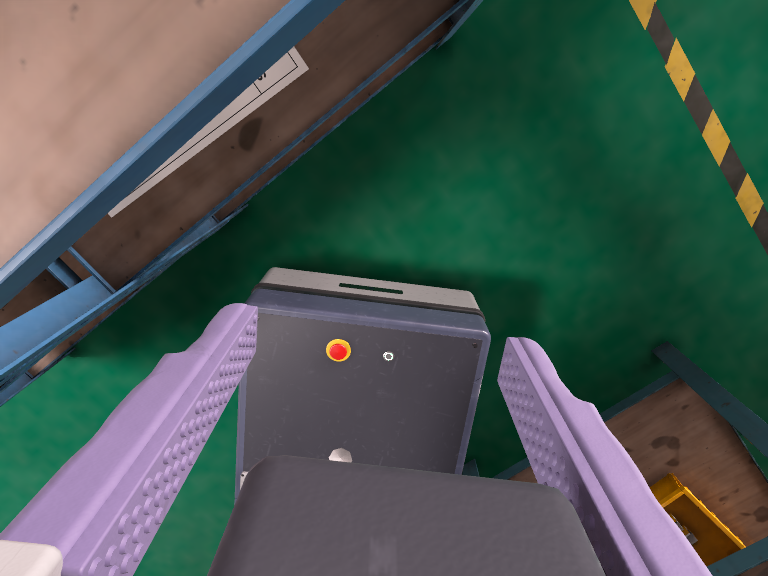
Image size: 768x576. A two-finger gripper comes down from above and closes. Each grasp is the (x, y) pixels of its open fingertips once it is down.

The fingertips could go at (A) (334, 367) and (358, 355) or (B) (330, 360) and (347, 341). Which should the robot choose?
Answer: B

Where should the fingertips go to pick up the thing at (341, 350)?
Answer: [[323, 347], [353, 353]]

